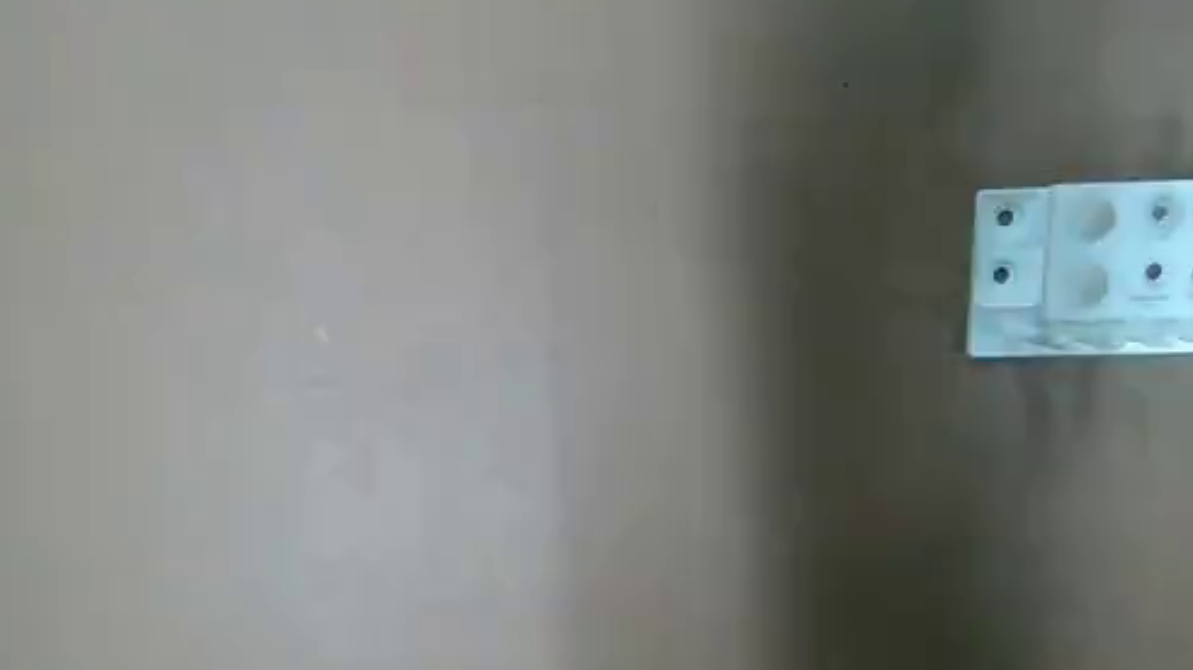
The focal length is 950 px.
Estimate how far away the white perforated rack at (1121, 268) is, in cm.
54.2
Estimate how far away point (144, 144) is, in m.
0.583
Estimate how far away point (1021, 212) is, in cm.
55.3
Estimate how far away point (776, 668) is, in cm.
63.1
